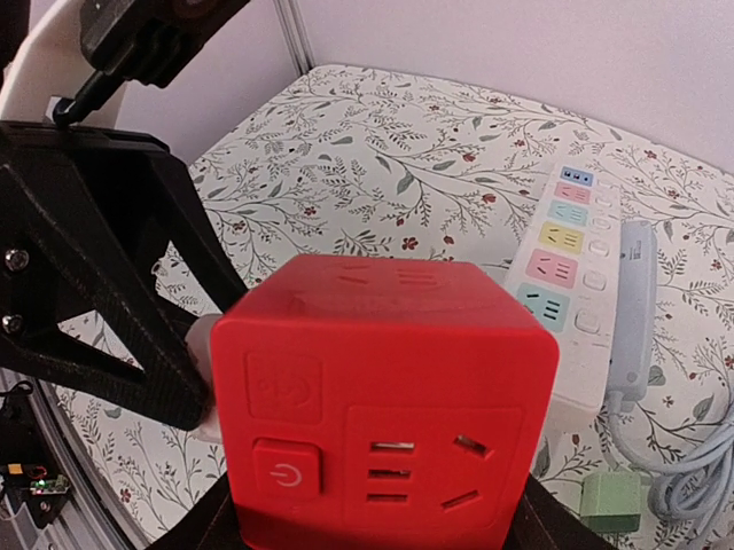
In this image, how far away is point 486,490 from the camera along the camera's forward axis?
65 mm

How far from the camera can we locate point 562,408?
17.1 cm

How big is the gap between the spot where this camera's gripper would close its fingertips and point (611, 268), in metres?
0.229

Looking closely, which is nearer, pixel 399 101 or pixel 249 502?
pixel 249 502

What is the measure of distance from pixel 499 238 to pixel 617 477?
24.7 cm

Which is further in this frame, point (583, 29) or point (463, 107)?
point (463, 107)

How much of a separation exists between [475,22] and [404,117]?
183mm

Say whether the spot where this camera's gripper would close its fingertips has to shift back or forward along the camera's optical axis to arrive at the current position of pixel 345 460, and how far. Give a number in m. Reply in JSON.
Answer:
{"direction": "back", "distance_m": 0.030}

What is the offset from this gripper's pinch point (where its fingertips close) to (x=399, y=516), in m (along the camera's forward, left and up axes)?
(-0.027, -0.005, 0.006)

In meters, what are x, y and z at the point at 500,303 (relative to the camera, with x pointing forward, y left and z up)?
(0.074, -0.026, -0.006)

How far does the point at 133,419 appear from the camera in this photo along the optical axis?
32.6cm

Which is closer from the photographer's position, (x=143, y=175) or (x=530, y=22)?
(x=143, y=175)

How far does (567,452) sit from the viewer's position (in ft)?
0.820

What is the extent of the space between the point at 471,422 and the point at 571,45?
1.783 feet

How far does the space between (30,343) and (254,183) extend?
17.44 inches

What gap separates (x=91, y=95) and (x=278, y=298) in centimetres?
9.1

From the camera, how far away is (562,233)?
0.888 ft

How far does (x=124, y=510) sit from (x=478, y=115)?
63.1 cm

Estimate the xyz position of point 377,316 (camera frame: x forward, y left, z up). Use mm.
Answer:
(63, -2, -7)

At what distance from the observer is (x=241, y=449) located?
6.4 centimetres

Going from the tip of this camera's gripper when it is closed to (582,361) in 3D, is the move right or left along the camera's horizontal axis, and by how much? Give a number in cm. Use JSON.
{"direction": "right", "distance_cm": 11.2}

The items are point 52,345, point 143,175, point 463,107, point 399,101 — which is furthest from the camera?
point 399,101

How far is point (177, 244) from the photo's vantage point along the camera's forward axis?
0.114 metres

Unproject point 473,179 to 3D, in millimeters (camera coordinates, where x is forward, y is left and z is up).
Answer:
(429, -120, 108)

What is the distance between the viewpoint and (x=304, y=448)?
6.3 centimetres

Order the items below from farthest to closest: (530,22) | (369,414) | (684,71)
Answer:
(530,22) → (684,71) → (369,414)

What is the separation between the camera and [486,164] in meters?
0.441
